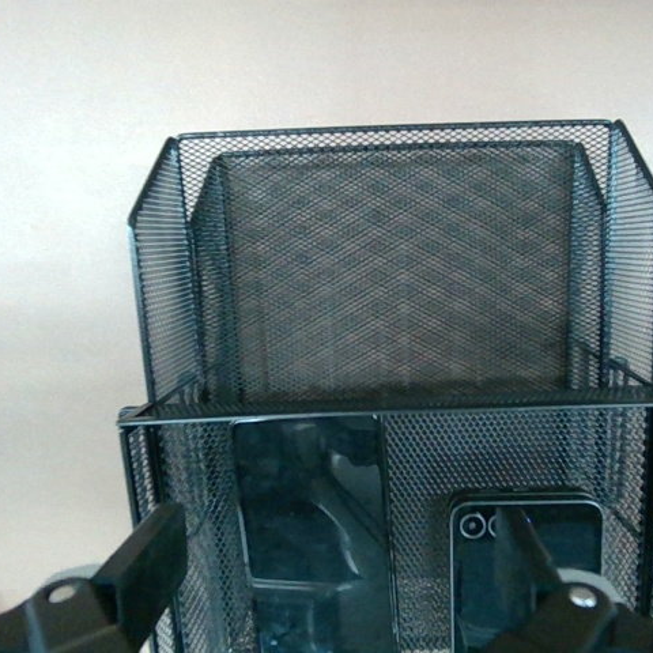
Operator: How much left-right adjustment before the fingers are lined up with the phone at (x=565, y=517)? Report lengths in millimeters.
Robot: Right: 97mm.
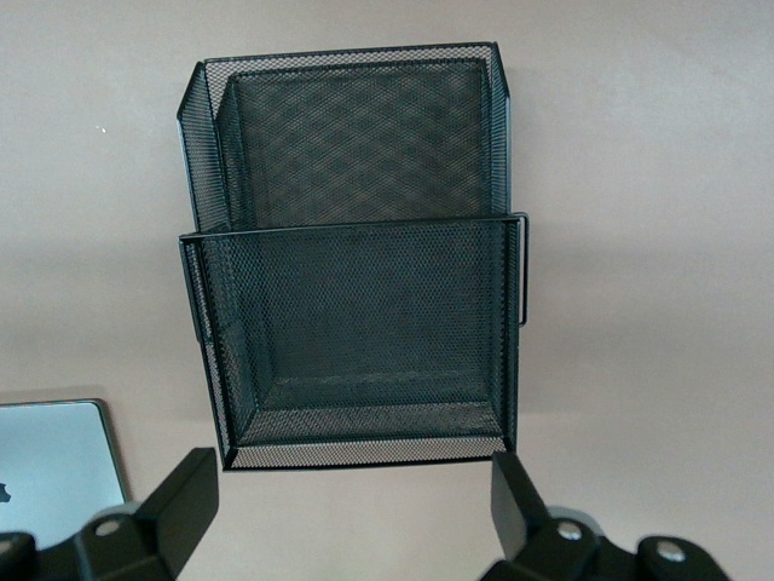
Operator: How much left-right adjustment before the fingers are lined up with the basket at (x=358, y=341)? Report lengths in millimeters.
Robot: Left: 20mm.
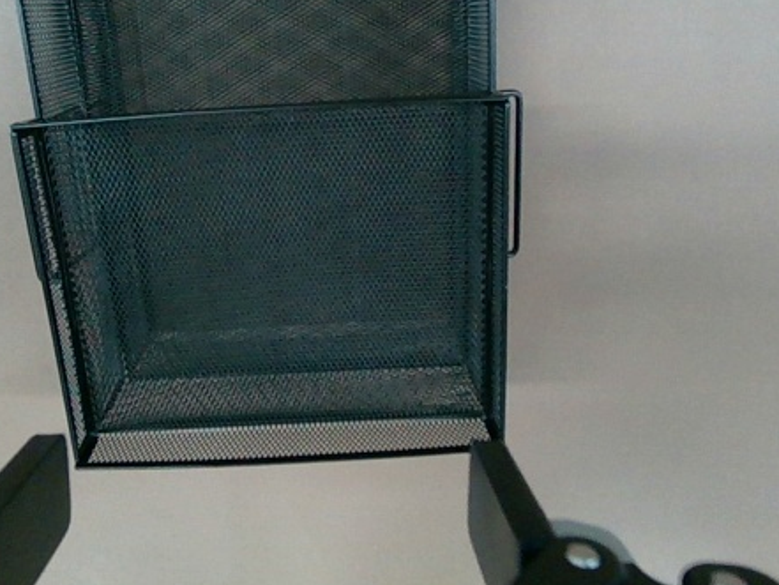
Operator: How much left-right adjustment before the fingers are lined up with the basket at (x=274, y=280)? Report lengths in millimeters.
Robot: Left: 20mm.
